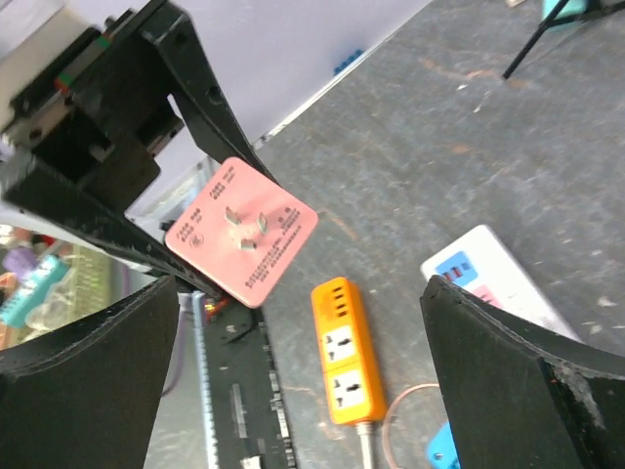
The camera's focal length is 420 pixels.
the white power strip at 475,263 lateral offset: right 168 mm
viewer distance to the white power strip at 475,263: 410 mm
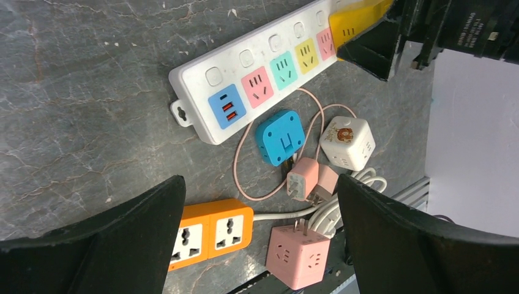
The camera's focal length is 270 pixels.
the white power strip at 231,82 lateral offset: left 28 mm
viewer distance to the white power strip at 231,82: 256 mm
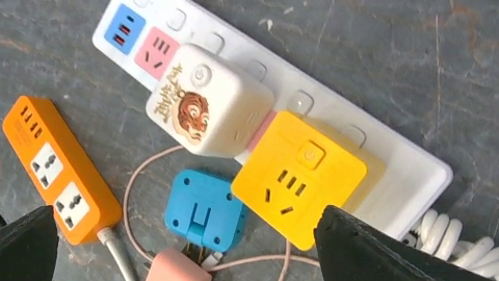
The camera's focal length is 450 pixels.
the white power strip at 155,21 lateral offset: left 28 mm
viewer distance to the yellow cube adapter at 308,172: 244 mm
